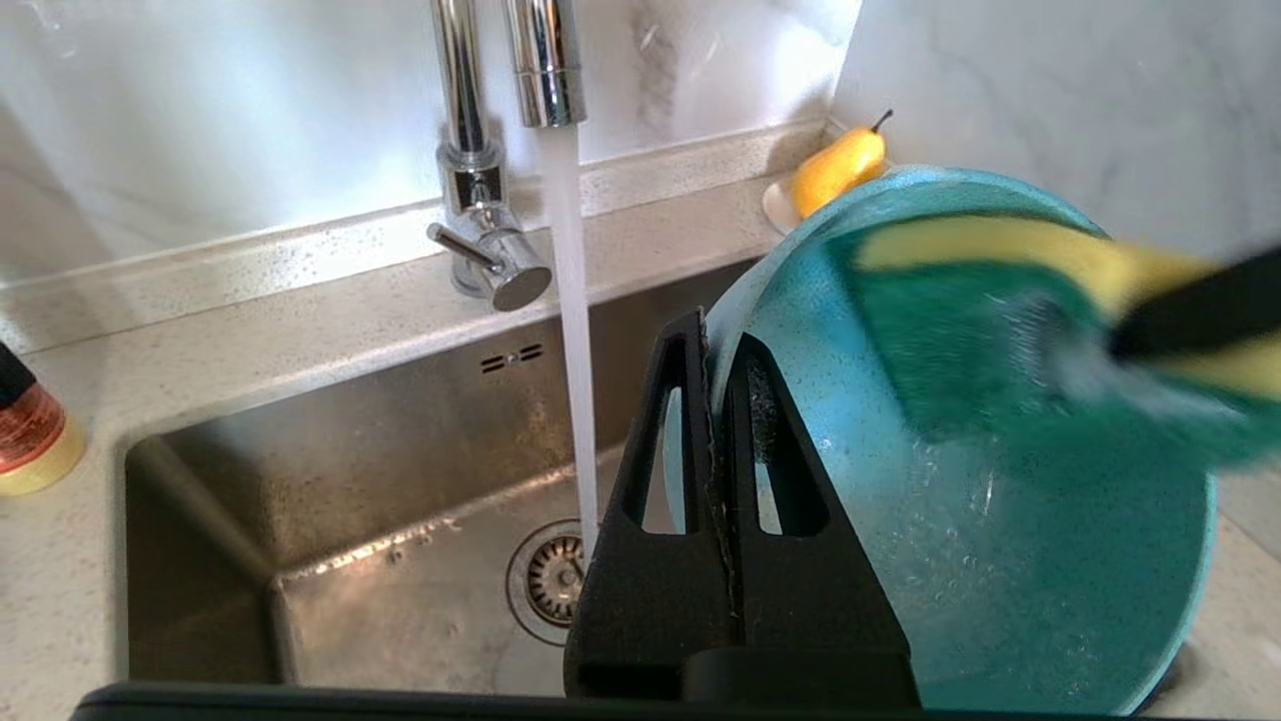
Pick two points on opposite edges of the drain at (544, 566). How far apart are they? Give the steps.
Physical size: about 9.9 cm
Opposite edges: (544, 526), (544, 641)
Size in pixels = 641 - 526 = 115 px
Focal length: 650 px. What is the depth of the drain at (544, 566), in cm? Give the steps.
Distance = focal length * physical size / size in pixels = 650 * 9.9 / 115 = 56.0 cm
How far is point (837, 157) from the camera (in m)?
0.567
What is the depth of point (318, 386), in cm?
44.3
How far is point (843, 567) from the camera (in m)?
0.081
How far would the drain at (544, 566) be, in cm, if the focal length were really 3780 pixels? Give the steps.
Distance = focal length * physical size / size in pixels = 3780 * 9.9 / 115 = 325.4 cm
